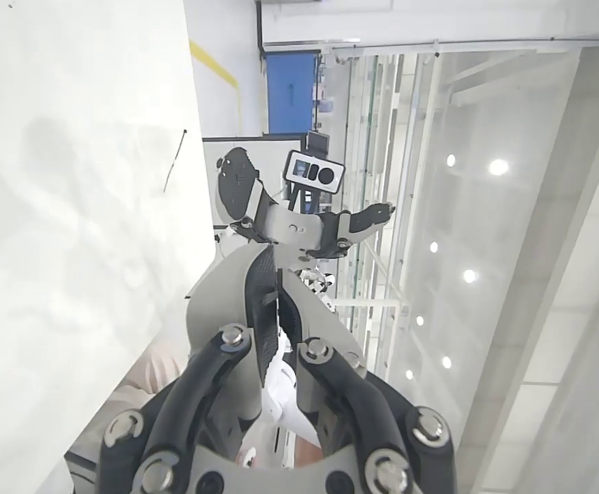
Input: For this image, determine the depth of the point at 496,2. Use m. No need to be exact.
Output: 2.73 metres.
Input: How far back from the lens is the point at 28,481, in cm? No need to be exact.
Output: 21 centimetres.
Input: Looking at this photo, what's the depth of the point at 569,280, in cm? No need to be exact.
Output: 261 centimetres.
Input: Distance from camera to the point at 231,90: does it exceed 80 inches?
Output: Yep.
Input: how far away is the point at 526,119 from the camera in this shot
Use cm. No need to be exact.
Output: 307 centimetres.
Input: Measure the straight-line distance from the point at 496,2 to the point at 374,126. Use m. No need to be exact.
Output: 2.02 metres.
